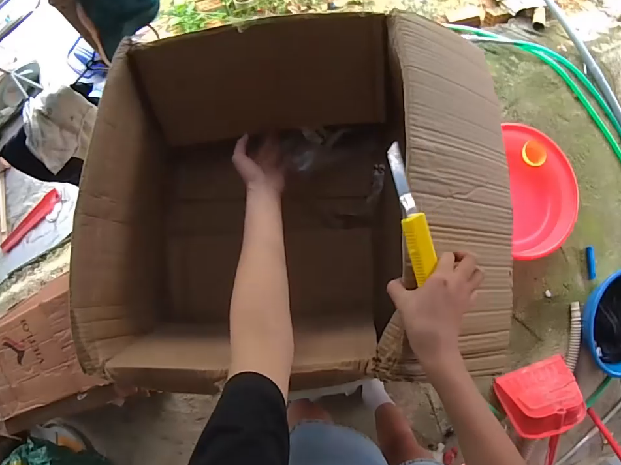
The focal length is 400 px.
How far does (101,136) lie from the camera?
540mm

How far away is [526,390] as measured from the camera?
3.673 feet

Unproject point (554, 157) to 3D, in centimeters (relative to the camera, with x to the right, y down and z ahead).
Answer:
(84.9, -27.0, 119.4)

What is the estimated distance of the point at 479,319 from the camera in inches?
19.35

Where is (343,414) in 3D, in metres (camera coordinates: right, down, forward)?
(0.107, 0.587, 1.204)

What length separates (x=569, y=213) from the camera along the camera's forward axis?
3.978 feet

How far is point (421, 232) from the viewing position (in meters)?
0.431

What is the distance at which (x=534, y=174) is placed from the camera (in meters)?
1.262

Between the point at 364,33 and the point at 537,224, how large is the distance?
3.499ft

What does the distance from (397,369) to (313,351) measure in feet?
0.375

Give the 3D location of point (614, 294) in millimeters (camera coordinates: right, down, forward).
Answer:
(1149, 221, 1183)

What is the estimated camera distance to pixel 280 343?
390 mm

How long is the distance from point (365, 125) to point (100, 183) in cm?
45.0

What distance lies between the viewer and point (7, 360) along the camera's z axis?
3.379ft

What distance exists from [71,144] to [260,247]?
719mm

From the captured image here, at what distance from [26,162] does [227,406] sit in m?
0.913

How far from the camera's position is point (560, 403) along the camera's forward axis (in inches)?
39.07
